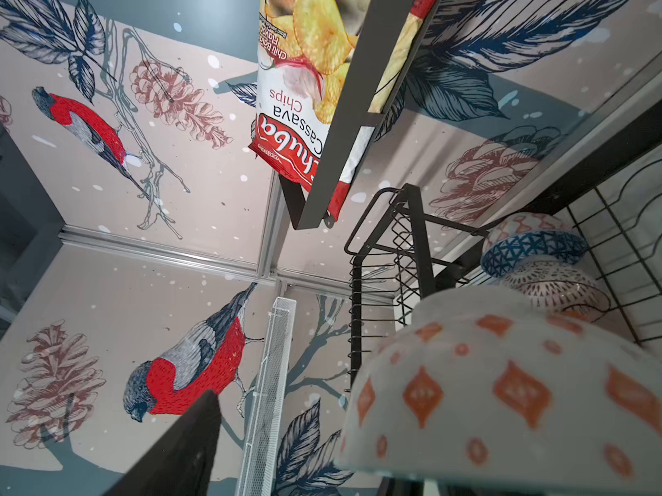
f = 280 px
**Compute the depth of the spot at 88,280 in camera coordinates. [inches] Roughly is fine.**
Approximately 28 inches

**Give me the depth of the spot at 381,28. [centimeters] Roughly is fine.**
Approximately 22 centimeters

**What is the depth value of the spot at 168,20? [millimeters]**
Approximately 371 millimeters

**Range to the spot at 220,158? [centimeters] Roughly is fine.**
Approximately 55 centimeters

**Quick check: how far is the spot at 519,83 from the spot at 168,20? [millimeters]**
Approximately 501 millimeters

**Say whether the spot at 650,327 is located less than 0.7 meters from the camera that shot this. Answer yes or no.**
Yes

